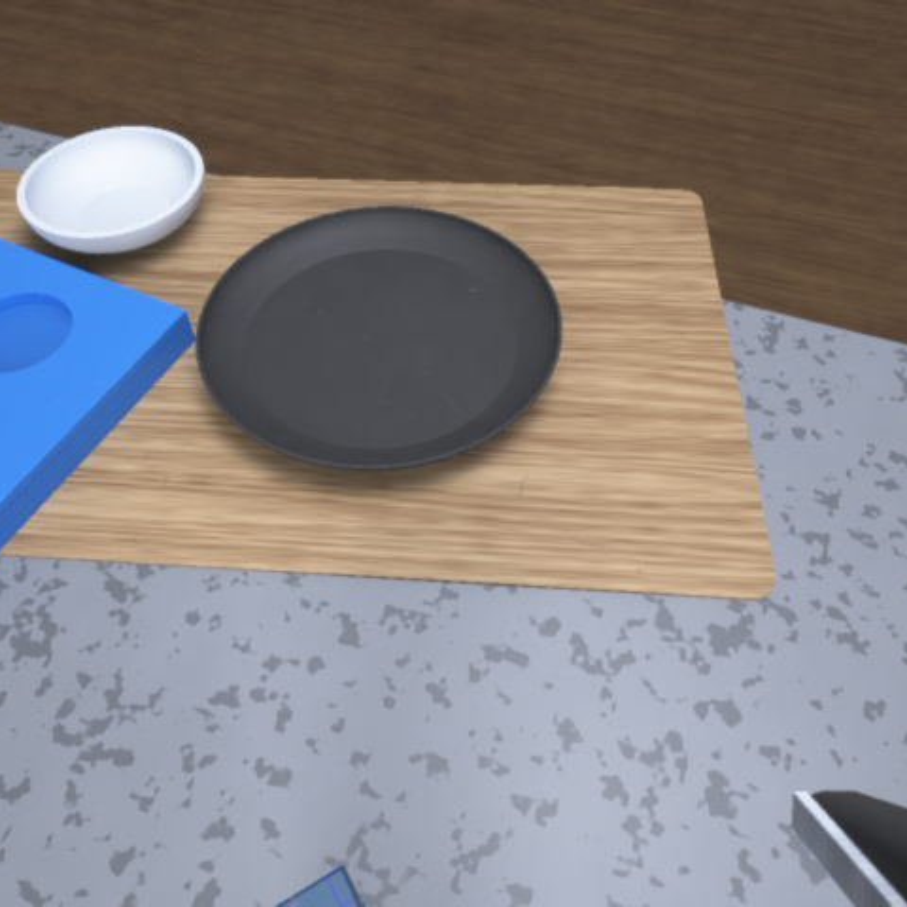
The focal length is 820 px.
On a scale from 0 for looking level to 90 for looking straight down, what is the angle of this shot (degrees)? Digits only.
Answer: 54
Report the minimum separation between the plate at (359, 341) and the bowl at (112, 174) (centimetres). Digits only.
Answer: 4
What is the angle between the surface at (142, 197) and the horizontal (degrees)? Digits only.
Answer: 0
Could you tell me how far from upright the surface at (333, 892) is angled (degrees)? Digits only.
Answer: 90
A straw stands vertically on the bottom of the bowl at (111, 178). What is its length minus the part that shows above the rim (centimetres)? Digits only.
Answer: 2
